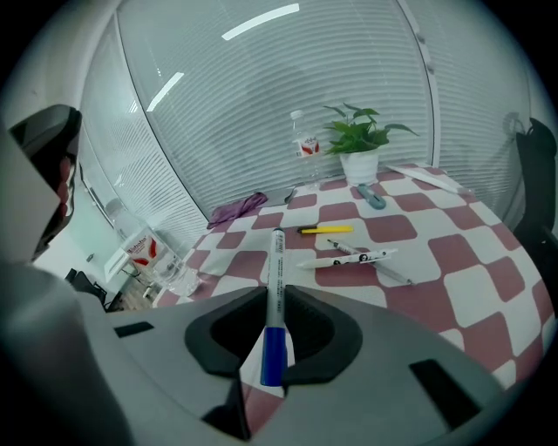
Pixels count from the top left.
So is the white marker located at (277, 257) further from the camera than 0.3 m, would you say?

No

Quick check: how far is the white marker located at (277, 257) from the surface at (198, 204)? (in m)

~0.717 m

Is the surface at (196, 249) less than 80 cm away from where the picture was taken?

Yes

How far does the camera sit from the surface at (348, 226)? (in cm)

Depth: 22.4 cm.

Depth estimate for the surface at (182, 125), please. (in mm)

416 mm or so.

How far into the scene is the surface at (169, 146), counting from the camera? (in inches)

Estimated at 19.1 in.

